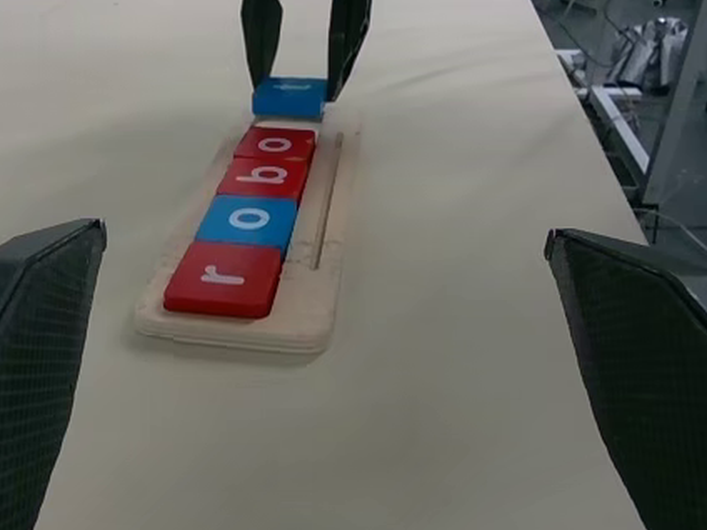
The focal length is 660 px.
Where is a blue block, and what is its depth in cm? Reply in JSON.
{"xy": [237, 219], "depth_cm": 25.8}
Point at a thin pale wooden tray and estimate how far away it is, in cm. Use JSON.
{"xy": [300, 322], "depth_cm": 21.3}
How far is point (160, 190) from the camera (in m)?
0.303
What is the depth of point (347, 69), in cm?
32.2
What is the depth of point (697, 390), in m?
0.067
